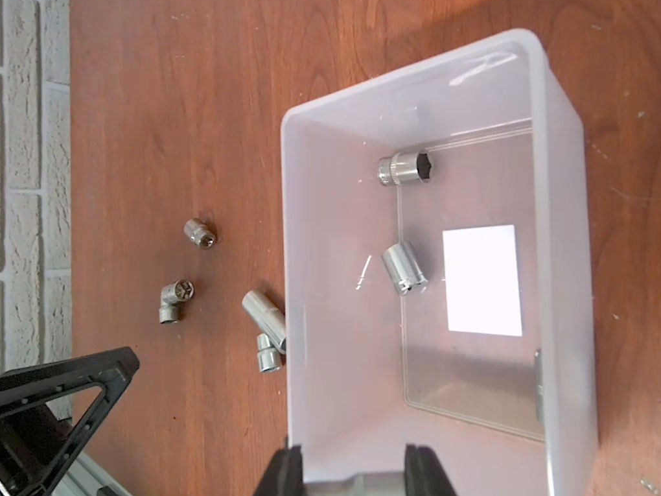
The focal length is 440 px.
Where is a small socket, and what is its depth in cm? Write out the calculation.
Position in the image: (405, 168)
Opposite edges: (377, 171), (431, 165)
Apparent span = sqrt((431 - 377)**2 + (171 - 165)**2) = 54 px
Real span ~ 2.8 cm
Distance from the camera = focal length * real span / apparent span = 440 * 2.8 / 54 = 22.8 cm
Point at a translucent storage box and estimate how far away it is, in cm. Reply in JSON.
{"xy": [393, 378], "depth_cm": 22.4}
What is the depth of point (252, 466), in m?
0.324
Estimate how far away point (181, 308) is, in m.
0.401
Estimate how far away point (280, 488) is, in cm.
7.9
